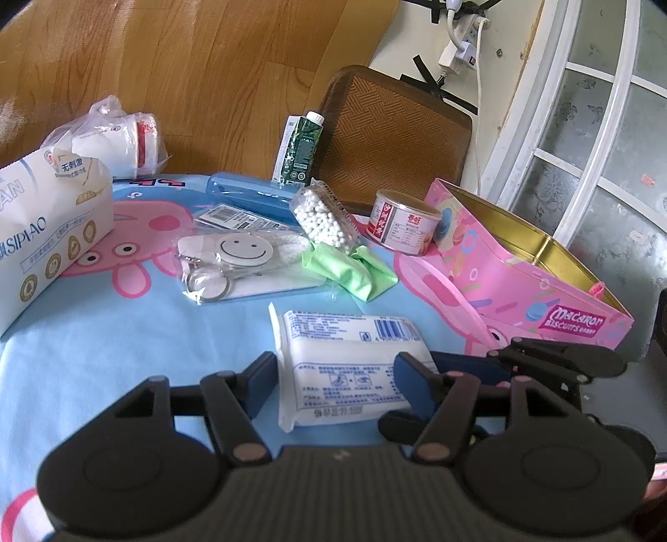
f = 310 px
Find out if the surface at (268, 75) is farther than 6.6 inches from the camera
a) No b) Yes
b)
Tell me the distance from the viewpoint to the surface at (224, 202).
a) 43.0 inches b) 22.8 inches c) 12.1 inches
c)
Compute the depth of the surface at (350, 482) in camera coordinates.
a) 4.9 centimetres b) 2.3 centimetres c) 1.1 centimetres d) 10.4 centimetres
a)
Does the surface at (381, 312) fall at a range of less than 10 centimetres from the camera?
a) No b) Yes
a)
